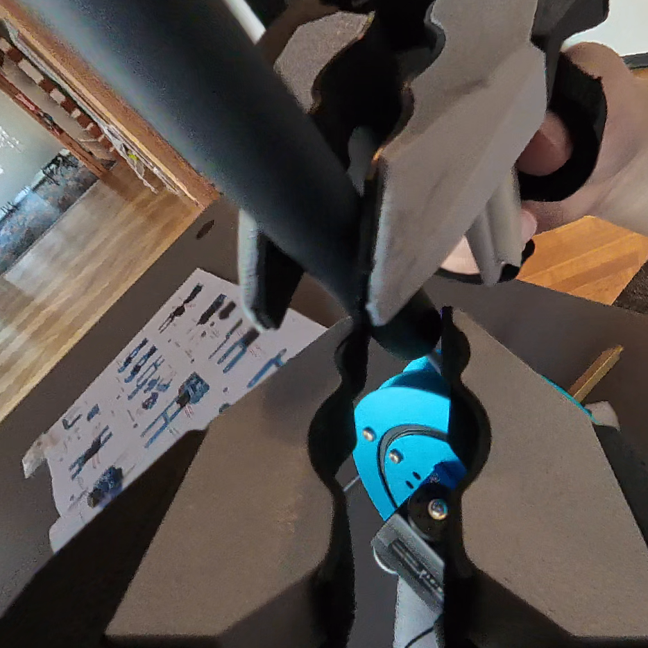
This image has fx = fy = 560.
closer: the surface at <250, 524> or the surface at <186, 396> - the surface at <250, 524>
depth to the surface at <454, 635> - 21.8 centimeters
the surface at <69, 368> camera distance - 87.0 centimeters
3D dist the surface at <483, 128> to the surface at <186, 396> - 48.1 centimeters
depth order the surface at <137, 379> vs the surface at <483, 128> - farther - the surface at <137, 379>
